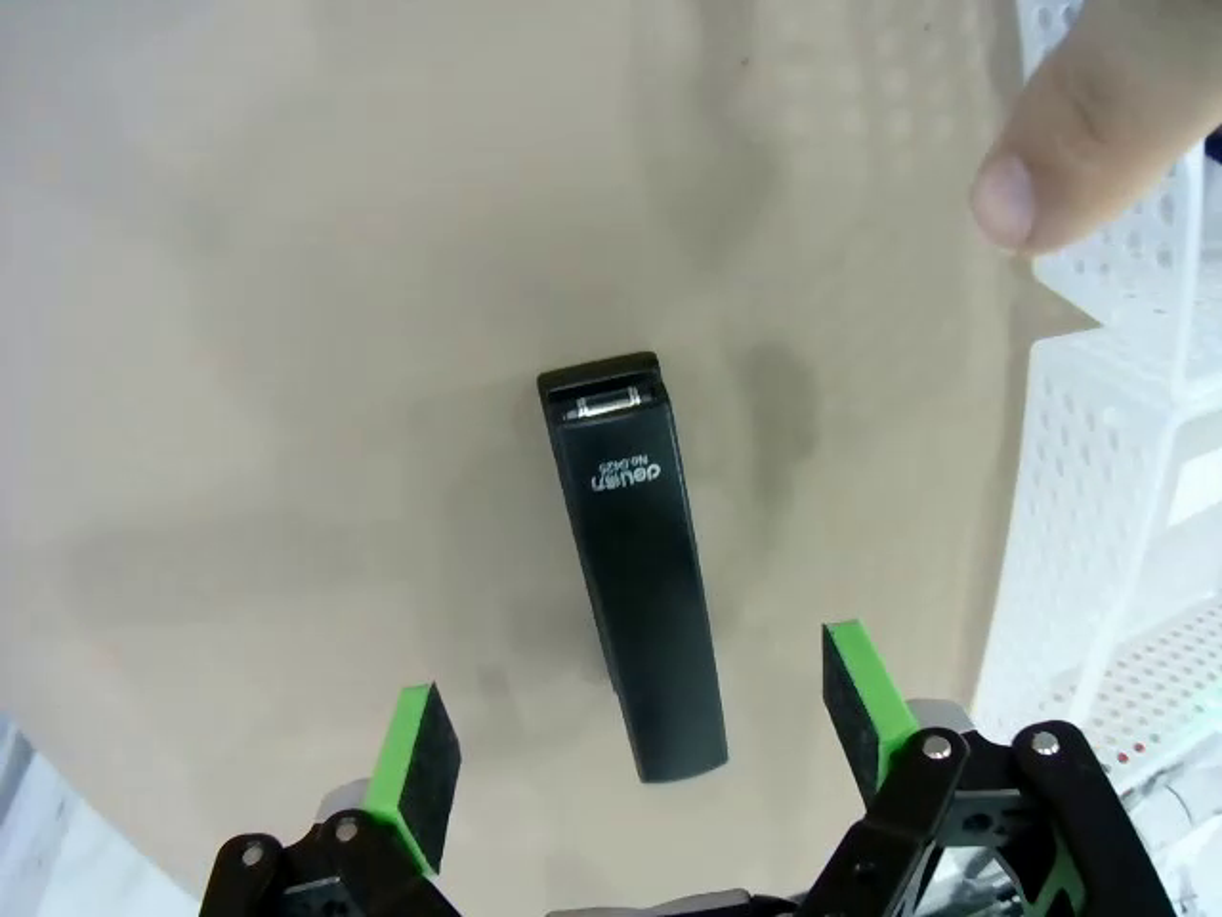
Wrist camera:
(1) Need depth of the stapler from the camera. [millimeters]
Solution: 165 millimetres
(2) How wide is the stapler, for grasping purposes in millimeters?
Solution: 28 millimetres
